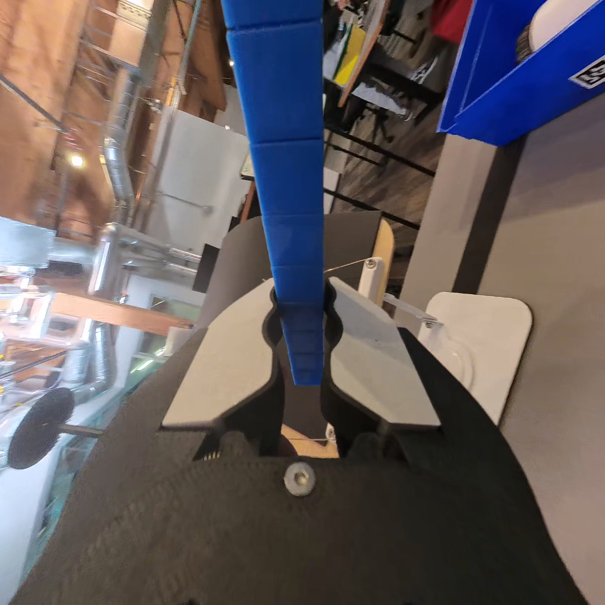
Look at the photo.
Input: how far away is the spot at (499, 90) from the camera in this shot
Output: Close to 282 mm.
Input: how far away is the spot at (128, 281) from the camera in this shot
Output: Close to 3625 mm.
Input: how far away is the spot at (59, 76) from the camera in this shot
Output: Close to 2201 mm.
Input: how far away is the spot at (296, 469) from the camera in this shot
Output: Close to 51 mm.
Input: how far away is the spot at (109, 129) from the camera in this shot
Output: Close to 2513 mm.
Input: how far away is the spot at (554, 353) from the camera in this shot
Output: Close to 250 mm.
